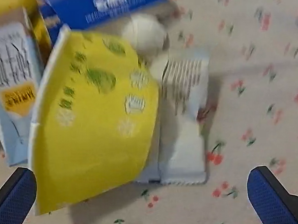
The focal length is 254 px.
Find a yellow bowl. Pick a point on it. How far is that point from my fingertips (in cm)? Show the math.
Where the fingertips would meet: pixel (146, 167), depth ≈ 12.9 cm
Yellow bowl: pixel (97, 112), depth ≈ 14.2 cm
Ahead = object depth − fingertip depth = 14.2 − 12.9 = 1.3 cm
Right of the fingertips ≈ -2.8 cm
Down from the fingertips ≈ -2.8 cm
Distance = √(ahead² + right² + down²) = √(1.3² + (-2.8)² + (-2.8)²) = 4.2 cm
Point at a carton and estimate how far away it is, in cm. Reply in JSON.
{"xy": [15, 75], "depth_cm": 17.3}
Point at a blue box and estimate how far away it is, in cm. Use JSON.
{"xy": [109, 1], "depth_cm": 19.4}
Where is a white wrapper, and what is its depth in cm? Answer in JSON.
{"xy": [183, 121], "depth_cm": 17.9}
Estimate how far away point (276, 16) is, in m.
0.202
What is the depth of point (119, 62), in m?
0.155
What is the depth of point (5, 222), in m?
0.074
